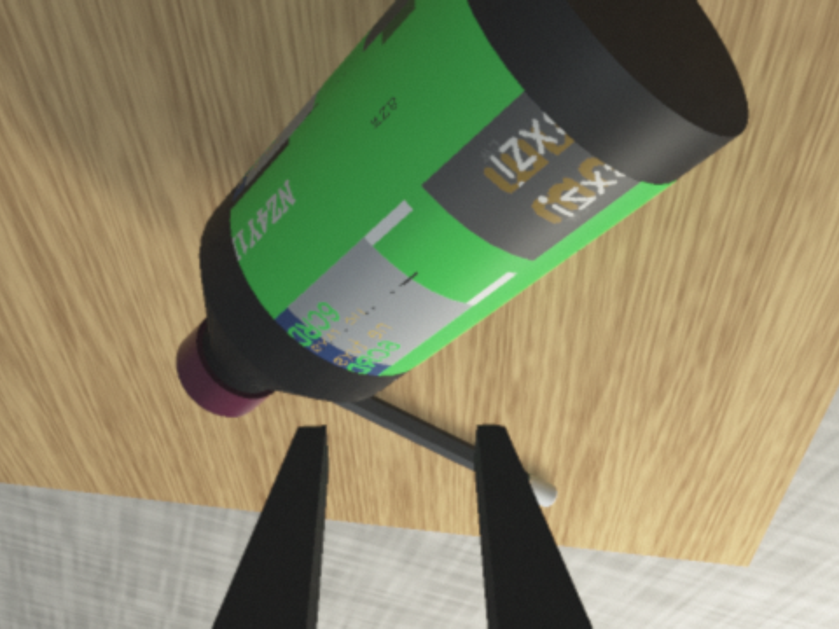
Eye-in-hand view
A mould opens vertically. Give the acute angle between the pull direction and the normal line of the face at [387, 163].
36°.
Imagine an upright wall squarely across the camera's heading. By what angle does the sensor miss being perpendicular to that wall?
47°.
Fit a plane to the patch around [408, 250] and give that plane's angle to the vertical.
82°.
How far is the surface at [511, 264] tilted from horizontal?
25°.
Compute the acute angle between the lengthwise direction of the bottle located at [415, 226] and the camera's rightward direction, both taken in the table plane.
51°.
